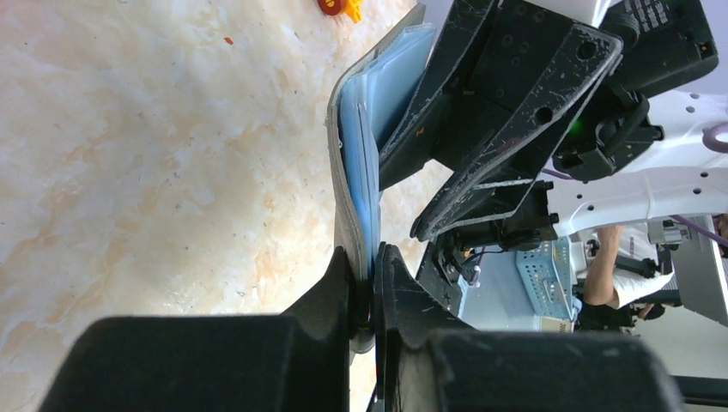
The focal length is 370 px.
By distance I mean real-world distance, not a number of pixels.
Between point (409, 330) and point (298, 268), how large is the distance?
238 mm

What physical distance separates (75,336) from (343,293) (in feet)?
0.510

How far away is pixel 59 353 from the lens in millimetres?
167

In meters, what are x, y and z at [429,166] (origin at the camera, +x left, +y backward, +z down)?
(-0.090, -0.563, -0.060)

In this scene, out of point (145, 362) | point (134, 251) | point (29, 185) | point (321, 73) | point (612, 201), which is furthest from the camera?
point (612, 201)

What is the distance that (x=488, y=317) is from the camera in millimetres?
658

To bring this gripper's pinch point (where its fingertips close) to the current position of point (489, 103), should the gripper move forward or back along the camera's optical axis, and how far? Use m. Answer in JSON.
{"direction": "forward", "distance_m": 0.060}

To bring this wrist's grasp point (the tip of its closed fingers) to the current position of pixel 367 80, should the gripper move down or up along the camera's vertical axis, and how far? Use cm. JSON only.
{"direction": "up", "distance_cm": 6.9}

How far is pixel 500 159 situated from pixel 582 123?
0.156 meters

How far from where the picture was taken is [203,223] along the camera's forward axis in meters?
0.237

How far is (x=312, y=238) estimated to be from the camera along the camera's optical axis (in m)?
0.320

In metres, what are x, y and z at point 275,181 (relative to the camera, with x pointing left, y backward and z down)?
(0.076, -0.295, -0.019)

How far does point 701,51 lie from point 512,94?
4.60 inches

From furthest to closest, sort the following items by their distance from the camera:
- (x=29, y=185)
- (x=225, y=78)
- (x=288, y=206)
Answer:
(x=288, y=206)
(x=225, y=78)
(x=29, y=185)

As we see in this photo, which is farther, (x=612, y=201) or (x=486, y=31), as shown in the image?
(x=612, y=201)

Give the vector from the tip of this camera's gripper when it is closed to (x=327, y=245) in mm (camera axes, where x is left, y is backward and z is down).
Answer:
(39, -187, 16)

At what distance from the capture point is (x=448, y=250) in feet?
1.752

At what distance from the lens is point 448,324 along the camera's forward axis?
80 mm

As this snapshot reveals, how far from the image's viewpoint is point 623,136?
27.3cm

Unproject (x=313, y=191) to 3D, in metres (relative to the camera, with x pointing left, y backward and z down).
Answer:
(0.050, -0.332, -0.013)

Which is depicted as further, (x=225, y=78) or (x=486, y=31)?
(x=225, y=78)

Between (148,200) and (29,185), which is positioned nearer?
(29,185)

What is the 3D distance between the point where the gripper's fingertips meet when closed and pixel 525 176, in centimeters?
10.8

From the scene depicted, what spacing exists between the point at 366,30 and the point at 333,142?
0.397m

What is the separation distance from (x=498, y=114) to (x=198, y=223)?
7.59 inches

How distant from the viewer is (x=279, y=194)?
0.296 m

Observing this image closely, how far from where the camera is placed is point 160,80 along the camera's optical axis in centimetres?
22.9
